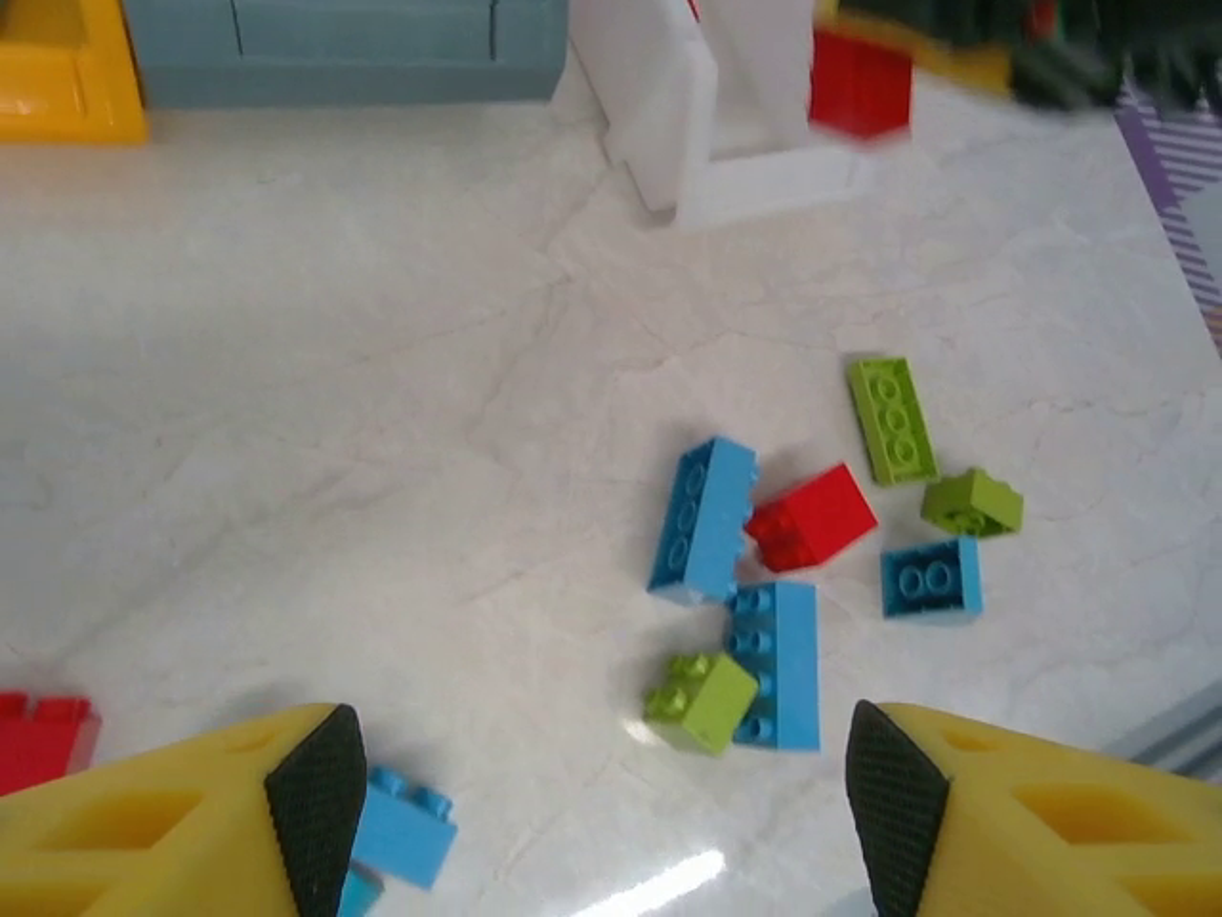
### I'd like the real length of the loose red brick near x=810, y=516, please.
~5.1 cm

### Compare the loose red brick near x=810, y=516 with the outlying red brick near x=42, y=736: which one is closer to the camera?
The outlying red brick

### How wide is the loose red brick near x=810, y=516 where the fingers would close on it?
~3.3 cm

